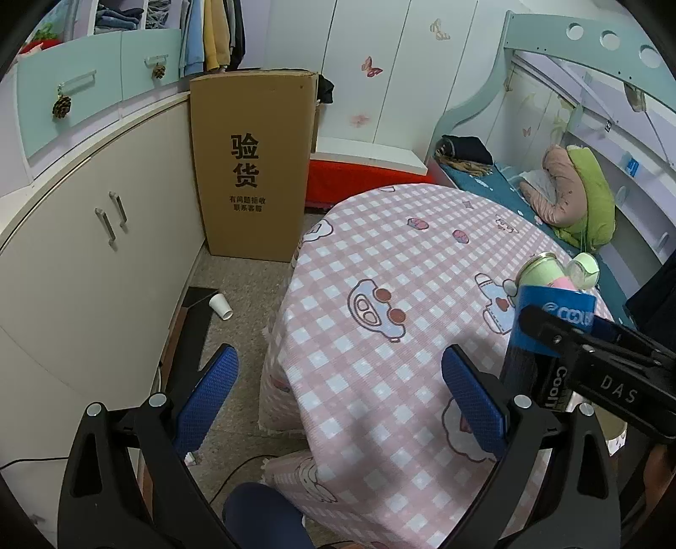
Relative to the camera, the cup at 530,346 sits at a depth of 128 mm.
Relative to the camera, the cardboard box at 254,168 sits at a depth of 885 mm.
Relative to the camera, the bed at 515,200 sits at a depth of 1267 mm.
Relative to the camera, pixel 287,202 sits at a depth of 1012 mm.
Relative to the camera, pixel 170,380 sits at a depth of 754 mm.
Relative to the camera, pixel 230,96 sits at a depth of 663 mm.
